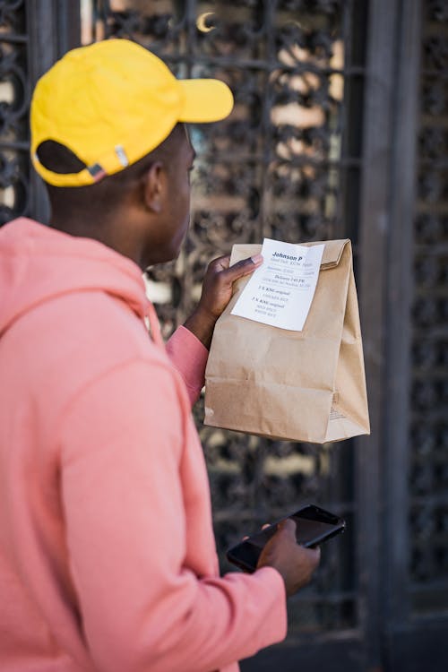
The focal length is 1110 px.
### Give the 3D distance separating the yellow baseball cap at x=115, y=107 and the smartphone at x=305, y=535. (Unit: feet) No need to be exact.
2 ft

### How far does the brown paper bag lie from the point of view of this shot? (Unit: feet) No need to be exact.
5 ft

### 0.2 ft wide hole, the white receipt label pass or not
True or false?
False

